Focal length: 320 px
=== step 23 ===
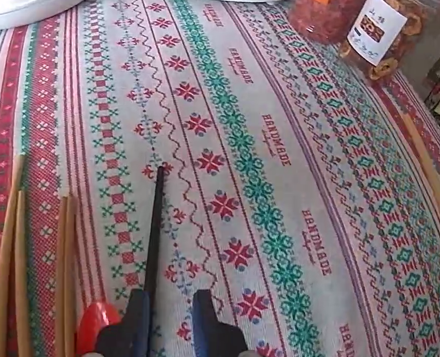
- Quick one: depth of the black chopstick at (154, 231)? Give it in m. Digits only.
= 0.158
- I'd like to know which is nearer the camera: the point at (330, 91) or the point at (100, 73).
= point at (100, 73)
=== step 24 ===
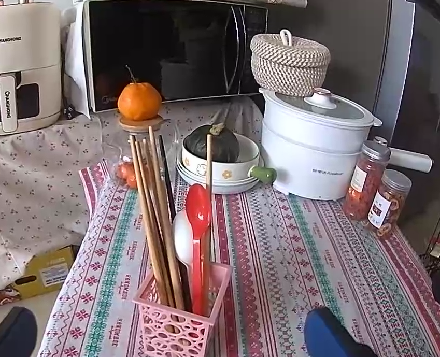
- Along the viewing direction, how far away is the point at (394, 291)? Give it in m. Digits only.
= 0.425
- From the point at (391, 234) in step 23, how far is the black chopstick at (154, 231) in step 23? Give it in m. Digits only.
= 0.154
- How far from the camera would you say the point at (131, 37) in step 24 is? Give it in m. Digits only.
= 0.587
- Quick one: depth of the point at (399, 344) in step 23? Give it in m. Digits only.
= 0.153
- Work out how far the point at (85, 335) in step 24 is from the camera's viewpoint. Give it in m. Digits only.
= 0.311
